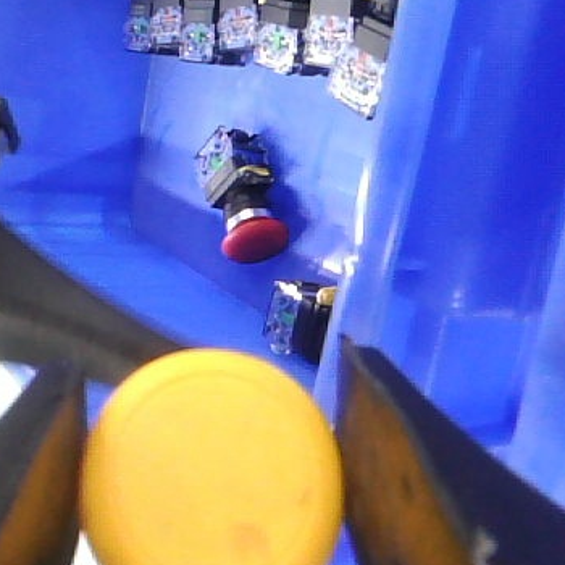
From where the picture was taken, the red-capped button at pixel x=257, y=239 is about 44.7 centimetres away.
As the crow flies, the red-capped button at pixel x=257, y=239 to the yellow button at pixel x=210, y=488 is 35.0 centimetres.
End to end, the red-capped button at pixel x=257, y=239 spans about 3.8 centimetres.
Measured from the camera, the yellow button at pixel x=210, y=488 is 9.8 centimetres away.
